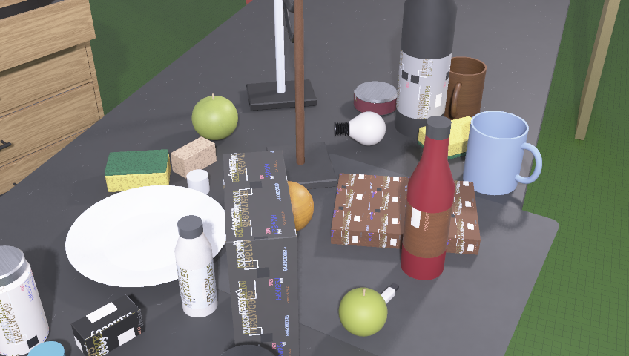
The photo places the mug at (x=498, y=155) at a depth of 1.069m.
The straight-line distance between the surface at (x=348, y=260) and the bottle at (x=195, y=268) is 0.236m.
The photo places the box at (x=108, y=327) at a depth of 0.826m.
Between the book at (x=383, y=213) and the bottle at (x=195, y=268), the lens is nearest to the bottle.
